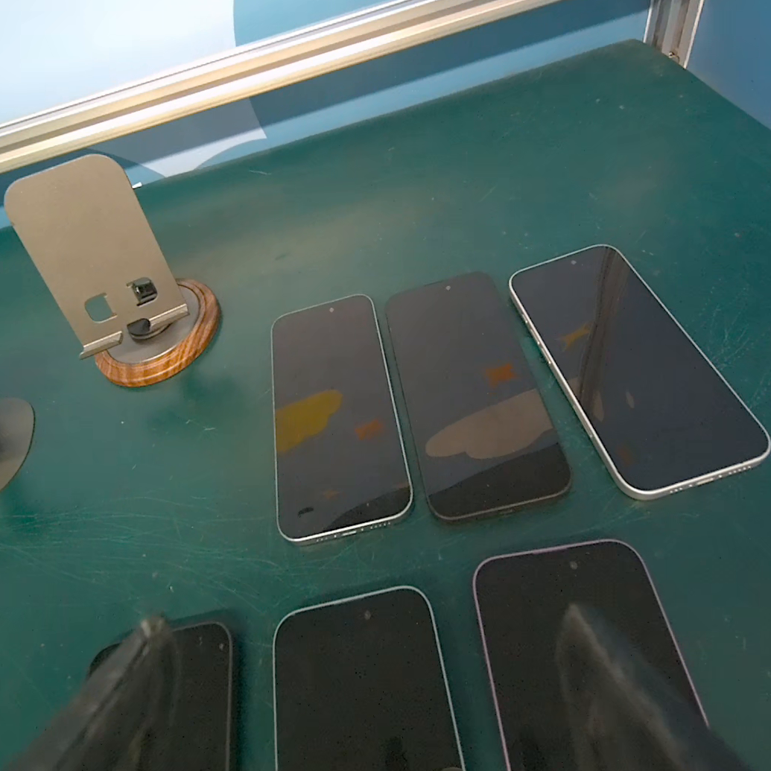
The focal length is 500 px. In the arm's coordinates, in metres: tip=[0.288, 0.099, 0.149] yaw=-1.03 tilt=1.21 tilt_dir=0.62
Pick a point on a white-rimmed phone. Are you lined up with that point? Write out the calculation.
White-rimmed phone: pixel (675, 431)
Going straight down, the gripper lands at: (428, 733)
Error right in the image: about 0.130 m
Error up in the image: about 0.106 m
Image right, in the arm's axes = (cos(yaw), sin(yaw)) = (cos(-1.03), sin(-1.03)) = (0.515, -0.857)
Image up, in the arm's axes = (-sin(yaw), cos(yaw)) = (0.857, 0.515)
Move = error right * image right + error up * image up = 0.130 * (0.515, -0.857) + 0.106 * (0.857, 0.515) = (0.158, -0.057) m
Goal = tip + move = (0.288, 0.099) + (0.158, -0.057) = (0.446, 0.042) m
Distance to move = sqrt(0.158^2 + (-0.057)^2) = 0.168 m
Lined up (within 0.02 m)? 0.168 >= 0.02, so no
